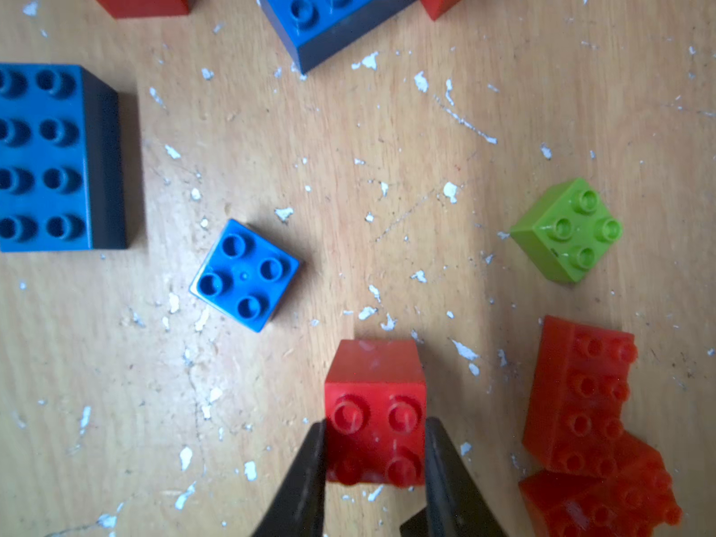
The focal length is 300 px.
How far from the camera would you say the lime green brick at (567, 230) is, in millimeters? About 124mm
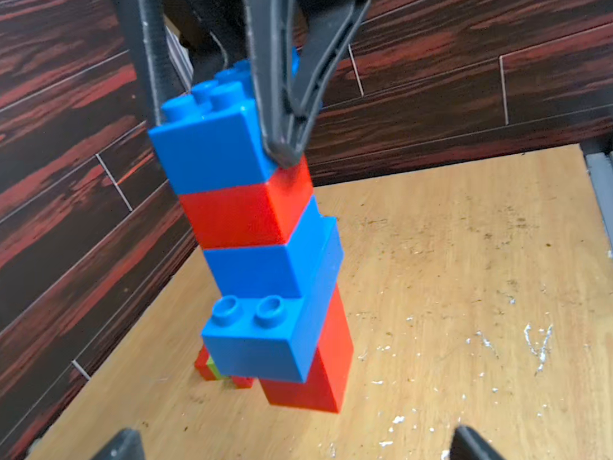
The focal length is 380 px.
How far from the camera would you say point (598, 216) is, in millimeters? About 478mm
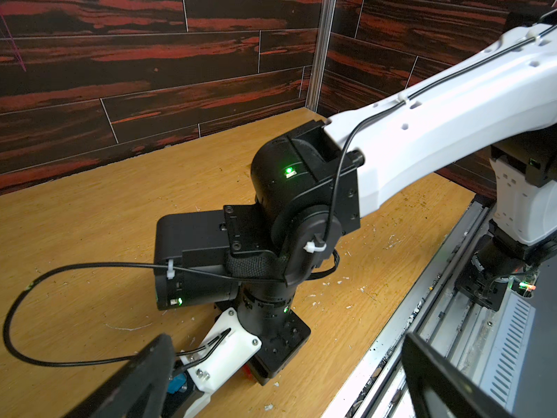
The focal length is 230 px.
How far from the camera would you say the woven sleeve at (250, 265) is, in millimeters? About 172mm
